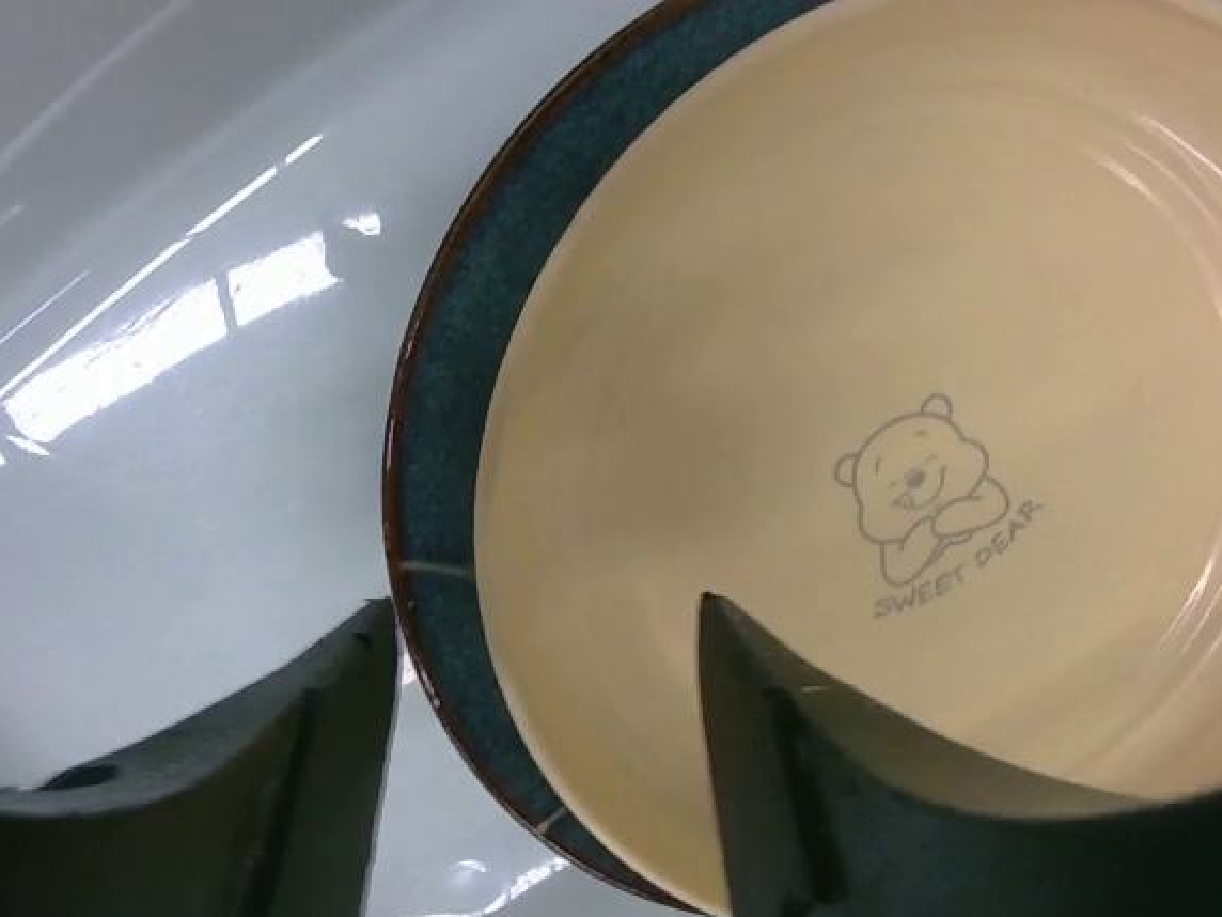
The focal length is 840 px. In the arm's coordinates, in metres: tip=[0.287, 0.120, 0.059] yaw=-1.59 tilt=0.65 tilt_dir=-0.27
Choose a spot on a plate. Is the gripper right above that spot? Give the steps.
Plate: at (866, 364)
Going straight down, the gripper lands at: (531, 595)
Gap right in the image ≈ 0.075 m
Gap up in the image ≈ 0.042 m
Image right, in the arm's axes = (cos(yaw), sin(yaw)) = (cos(-1.59), sin(-1.59)) = (-0.019, -1.000)
Image up, in the arm's axes = (-sin(yaw), cos(yaw)) = (1.000, -0.019)
Move = gap right · image right + gap up · image up = 0.075 · (-0.019, -1.000) + 0.042 · (1.000, -0.019) = (0.041, -0.076) m
Target = tip + move = (0.287, 0.120) + (0.041, -0.076) = (0.328, 0.044) m
Length of the move = √(0.041² + (-0.076)²) = 0.086 m
Lined up (within 0.02 m)? 0.086 ≥ 0.02, so no
